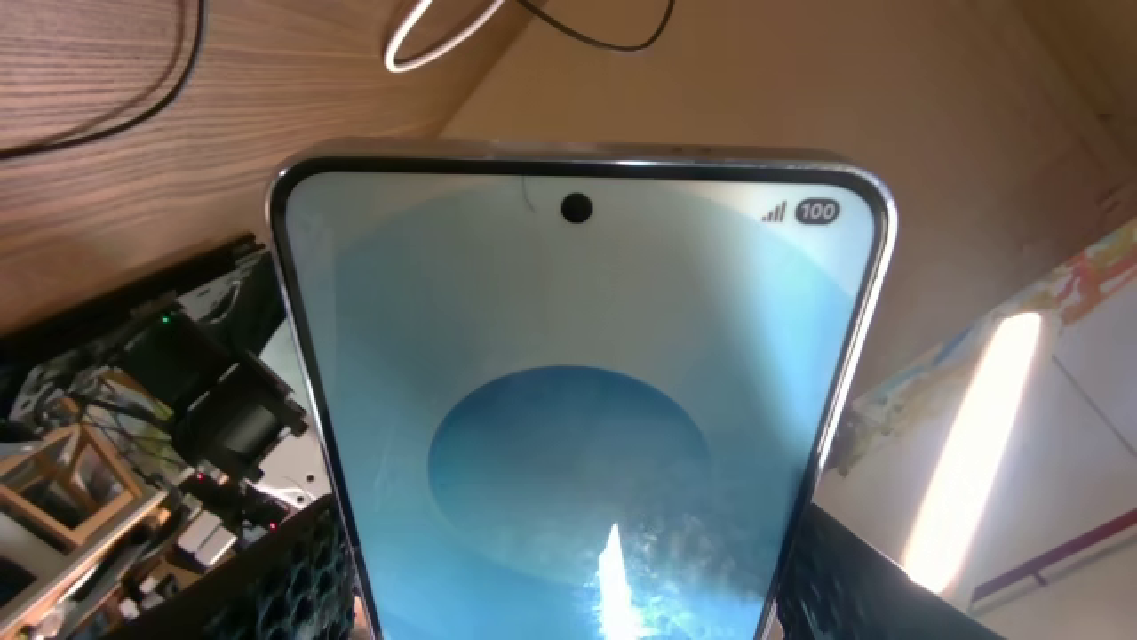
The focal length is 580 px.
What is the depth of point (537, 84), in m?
0.834
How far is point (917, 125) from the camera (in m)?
0.778
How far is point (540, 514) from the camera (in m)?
0.083
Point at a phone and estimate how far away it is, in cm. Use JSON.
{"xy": [578, 310], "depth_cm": 6.9}
